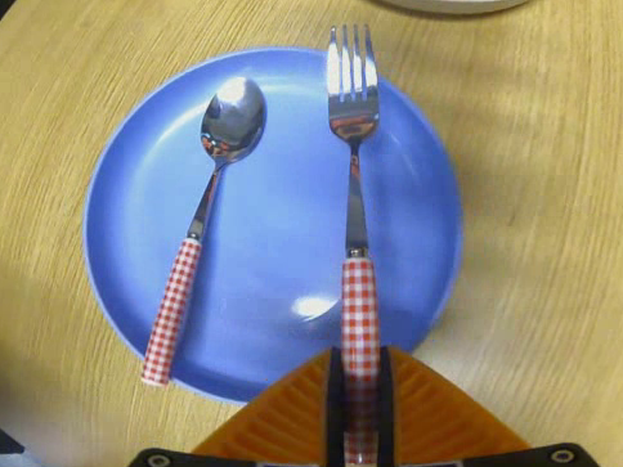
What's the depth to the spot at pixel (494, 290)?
About 217 mm

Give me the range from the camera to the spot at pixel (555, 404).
About 204 mm

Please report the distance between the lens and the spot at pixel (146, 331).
About 216 mm

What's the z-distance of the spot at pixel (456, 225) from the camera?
About 193 mm

